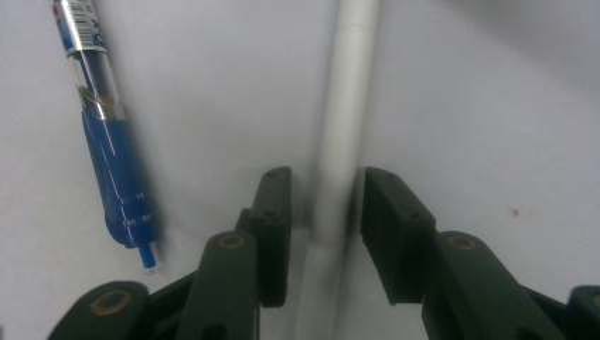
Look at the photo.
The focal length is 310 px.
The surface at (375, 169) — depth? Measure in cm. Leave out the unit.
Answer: 9.5
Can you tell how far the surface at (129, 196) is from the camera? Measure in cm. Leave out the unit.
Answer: 10.2
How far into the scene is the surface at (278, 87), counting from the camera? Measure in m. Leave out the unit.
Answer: 0.106
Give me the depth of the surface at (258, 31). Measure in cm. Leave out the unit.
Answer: 10.4
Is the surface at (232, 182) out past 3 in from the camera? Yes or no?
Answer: Yes.
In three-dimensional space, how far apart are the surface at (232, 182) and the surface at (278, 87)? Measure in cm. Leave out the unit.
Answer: 3.7
